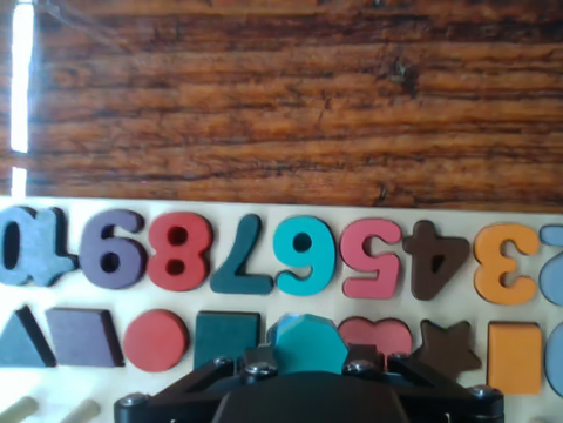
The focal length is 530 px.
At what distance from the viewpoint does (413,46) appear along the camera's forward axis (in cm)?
31.6

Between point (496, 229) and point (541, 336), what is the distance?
6.8cm

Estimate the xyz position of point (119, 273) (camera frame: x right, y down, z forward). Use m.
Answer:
(-0.094, 0.036, 0.316)

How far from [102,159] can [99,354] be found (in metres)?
0.116

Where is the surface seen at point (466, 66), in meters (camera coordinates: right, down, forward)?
(0.112, -0.088, 0.313)

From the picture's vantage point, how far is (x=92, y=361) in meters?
0.321

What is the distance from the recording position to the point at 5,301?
0.330 m

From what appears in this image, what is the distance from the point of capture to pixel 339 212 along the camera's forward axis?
1.035 ft

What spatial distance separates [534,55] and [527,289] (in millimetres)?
139

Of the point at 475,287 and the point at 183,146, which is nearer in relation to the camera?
the point at 475,287

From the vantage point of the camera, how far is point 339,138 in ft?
1.050

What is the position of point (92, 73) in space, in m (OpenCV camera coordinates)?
(-0.115, -0.084, 0.333)

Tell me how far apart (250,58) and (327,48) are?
0.047m

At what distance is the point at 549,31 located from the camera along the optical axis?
12.14 inches

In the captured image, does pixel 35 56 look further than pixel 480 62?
Yes

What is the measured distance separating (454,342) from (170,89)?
22.6cm

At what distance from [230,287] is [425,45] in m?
0.186

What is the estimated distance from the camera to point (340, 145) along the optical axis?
1.049 ft

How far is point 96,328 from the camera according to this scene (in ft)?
1.046

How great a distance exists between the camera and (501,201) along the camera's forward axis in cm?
31.1

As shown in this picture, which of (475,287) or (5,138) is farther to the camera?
(5,138)
